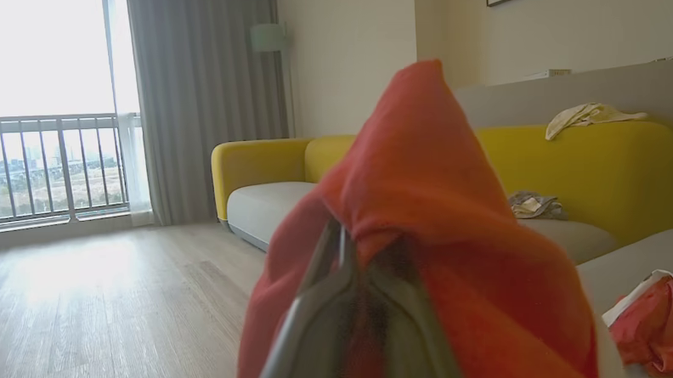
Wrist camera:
Work out whether the yellow sofa at (597,168) or pixel (246,200) is the more distant one.
pixel (246,200)
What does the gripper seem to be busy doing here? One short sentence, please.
It seems to be picking up a piece of red-orange cloth, perhaps to tidy up.
Depth check: which is nearer the camera, pixel (120,356) or pixel (53,131)?
pixel (120,356)
Please tell me whether pixel (231,42) or pixel (469,64) is farther from the camera.
pixel (231,42)
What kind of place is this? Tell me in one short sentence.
It looks like a living room with a wood-look floor and a large window.
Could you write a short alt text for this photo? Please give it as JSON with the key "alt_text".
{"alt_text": "A gripper holds up a piece of red-orange fabric in a bright room with a yellow and grey sofa."}
delta depth pixel (110,189) vs pixel (59,261)?
2.8 ft
